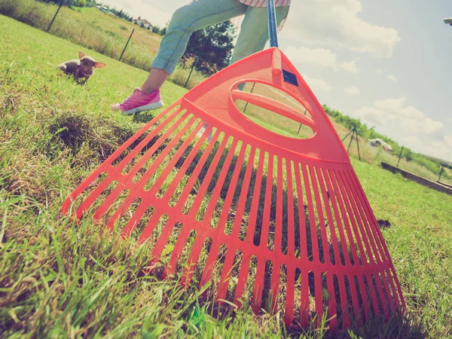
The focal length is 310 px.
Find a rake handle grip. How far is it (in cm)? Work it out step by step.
Pixel: (273, 107)
Endpoints: (232, 90), (316, 123)
Span in pixels = √((316 - 232)² + (123 - 90)²) = 90 px
True span ≈ 15.1 cm
Distance from the camera = focal length × true span / span in pixels = 310 × 15.1 / 90 = 52.0 cm
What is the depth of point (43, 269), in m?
0.300
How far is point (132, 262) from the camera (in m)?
0.337
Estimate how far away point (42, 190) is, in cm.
39.4
